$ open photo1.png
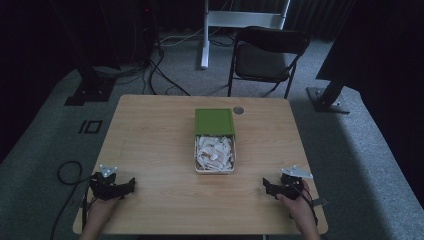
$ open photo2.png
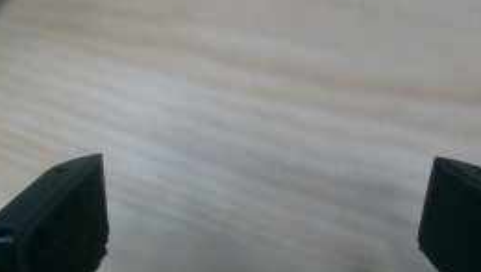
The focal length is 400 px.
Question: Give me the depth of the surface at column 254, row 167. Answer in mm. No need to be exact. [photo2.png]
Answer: 134 mm

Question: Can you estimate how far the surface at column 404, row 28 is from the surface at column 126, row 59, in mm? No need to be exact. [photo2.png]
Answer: 113 mm

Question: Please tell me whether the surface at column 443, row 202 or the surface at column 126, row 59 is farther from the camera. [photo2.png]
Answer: the surface at column 126, row 59

